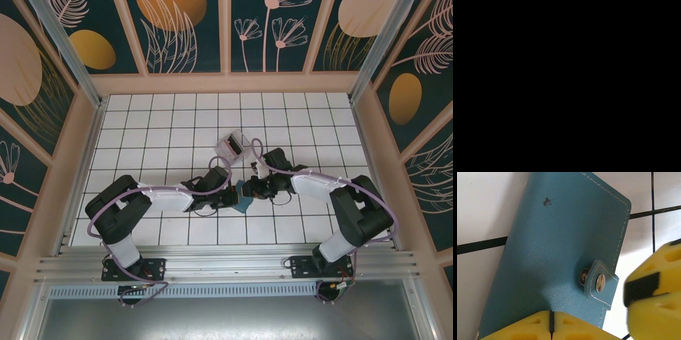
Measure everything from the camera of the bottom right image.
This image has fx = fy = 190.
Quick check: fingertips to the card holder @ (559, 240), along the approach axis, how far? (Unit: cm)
1.5 centimeters.
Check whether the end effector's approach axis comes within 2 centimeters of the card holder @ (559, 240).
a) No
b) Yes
a)
